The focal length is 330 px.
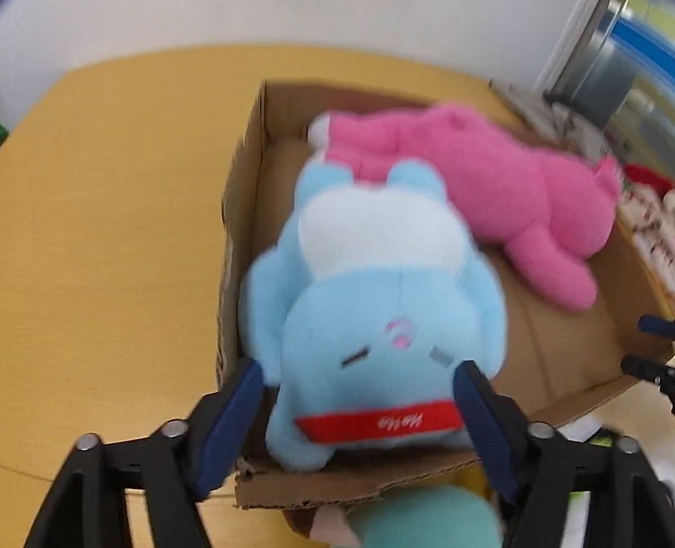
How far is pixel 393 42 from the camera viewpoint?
0.613 metres

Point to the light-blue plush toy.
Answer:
(371, 316)

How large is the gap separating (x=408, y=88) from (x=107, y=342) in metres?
0.597

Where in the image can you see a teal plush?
(419, 540)

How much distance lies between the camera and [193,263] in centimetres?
25.1

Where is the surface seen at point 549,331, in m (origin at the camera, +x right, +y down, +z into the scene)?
(0.207, 0.057, 0.269)

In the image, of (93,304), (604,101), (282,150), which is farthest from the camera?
(604,101)

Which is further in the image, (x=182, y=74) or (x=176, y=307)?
(x=182, y=74)

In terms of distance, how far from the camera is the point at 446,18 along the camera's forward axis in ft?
1.841

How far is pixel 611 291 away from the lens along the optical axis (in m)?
0.316

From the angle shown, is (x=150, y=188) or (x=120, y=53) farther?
(x=120, y=53)

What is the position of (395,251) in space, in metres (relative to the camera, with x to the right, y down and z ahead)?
(0.030, -0.011, 0.168)

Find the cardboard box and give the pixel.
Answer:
[243, 205]

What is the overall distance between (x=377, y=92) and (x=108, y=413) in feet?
1.213

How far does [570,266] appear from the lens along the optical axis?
269 mm

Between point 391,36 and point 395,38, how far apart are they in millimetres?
10

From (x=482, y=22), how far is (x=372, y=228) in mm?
783

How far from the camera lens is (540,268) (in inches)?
10.93

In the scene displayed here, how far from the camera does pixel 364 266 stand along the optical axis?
0.543 feet

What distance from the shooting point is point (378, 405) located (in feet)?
0.462
